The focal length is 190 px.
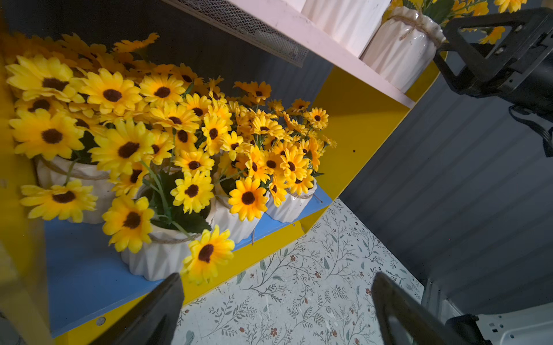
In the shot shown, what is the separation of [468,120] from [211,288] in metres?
0.814

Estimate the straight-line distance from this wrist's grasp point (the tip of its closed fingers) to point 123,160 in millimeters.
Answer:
116

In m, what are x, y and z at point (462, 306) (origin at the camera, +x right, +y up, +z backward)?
(0.624, -0.423, -0.647)

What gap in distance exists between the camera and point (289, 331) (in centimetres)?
37.2

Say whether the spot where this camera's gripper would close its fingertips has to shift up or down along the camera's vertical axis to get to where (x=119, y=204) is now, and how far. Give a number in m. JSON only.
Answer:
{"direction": "up", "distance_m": 0.029}

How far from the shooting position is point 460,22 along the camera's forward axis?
0.745 ft

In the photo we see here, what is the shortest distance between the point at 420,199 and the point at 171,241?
2.611 ft

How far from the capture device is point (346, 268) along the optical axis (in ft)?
1.818

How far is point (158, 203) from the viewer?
0.185m

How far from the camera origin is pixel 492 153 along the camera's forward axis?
1.832 ft

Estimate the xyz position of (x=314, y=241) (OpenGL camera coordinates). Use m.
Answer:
(0.114, -0.193, -0.572)

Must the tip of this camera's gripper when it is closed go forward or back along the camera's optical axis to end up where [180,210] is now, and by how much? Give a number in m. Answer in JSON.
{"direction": "forward", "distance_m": 0.092}

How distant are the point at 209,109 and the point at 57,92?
108 millimetres

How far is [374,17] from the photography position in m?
0.192

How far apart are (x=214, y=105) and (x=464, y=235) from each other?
829 mm

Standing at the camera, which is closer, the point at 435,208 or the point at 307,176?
the point at 307,176

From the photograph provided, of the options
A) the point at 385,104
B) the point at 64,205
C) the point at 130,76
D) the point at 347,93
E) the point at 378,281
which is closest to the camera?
the point at 378,281

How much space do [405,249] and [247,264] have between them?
0.648m

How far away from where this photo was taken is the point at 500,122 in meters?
0.542

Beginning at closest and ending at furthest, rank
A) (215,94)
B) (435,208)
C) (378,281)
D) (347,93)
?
(378,281) → (215,94) → (347,93) → (435,208)

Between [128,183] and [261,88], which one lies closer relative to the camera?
[128,183]

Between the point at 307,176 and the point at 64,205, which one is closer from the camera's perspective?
the point at 64,205

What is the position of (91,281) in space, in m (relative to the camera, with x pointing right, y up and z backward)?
(-0.181, -0.100, -0.189)

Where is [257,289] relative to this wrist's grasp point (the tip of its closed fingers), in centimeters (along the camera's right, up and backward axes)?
(-3.8, -17.7, -30.6)

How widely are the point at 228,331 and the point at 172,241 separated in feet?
0.798

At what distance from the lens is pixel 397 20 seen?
268 millimetres

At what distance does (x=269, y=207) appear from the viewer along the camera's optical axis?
354mm
